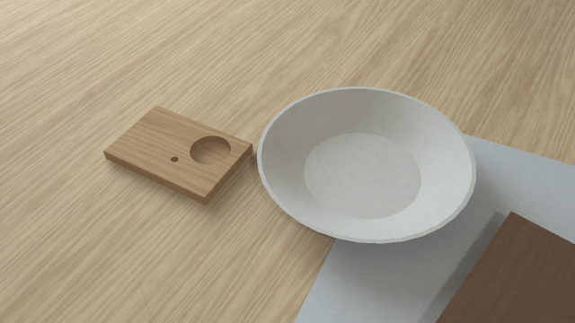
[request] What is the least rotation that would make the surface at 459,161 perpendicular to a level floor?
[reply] 53 degrees.
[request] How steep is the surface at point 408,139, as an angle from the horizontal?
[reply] 27 degrees.
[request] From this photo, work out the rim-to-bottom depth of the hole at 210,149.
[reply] 0.7 centimetres.
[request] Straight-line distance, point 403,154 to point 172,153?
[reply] 17.8 centimetres.
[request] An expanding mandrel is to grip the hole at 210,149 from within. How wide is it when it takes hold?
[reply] 3.2 centimetres.
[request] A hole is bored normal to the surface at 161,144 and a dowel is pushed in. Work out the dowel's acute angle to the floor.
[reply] 90 degrees.
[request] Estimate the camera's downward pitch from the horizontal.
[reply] 46 degrees.
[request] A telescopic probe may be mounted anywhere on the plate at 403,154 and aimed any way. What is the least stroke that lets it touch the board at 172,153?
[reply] 2.1 centimetres.
